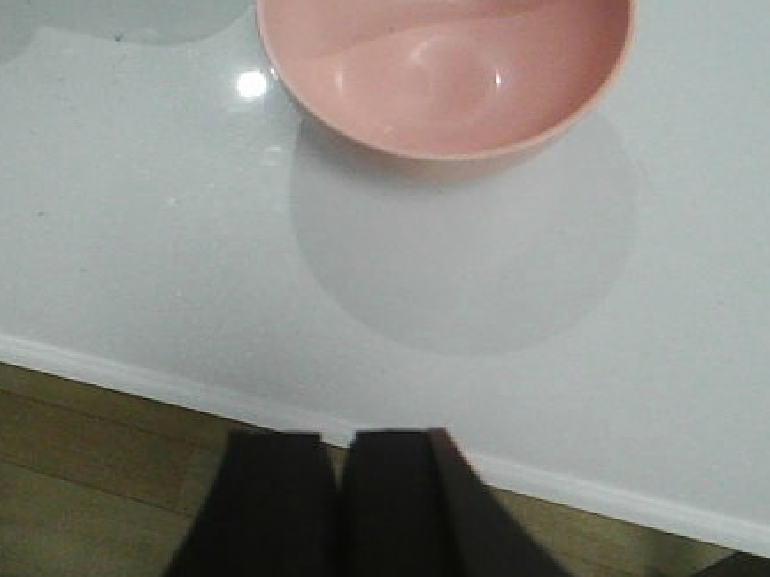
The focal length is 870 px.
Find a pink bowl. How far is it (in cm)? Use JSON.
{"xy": [446, 2], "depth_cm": 36.8}
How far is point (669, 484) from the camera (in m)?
0.302
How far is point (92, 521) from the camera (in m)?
1.055
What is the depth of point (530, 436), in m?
0.310
